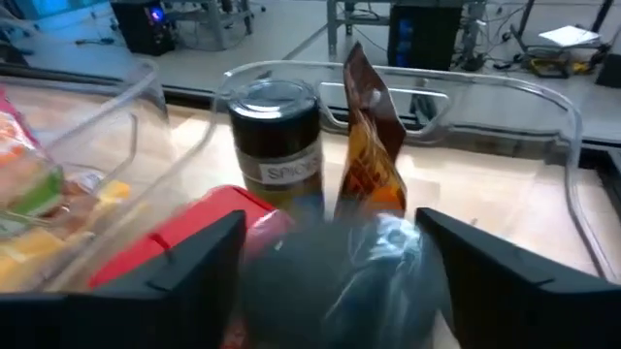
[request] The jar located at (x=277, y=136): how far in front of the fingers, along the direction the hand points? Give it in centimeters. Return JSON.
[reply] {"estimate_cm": 4.0}
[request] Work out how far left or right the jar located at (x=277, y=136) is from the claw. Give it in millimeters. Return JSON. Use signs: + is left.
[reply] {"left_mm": 25}
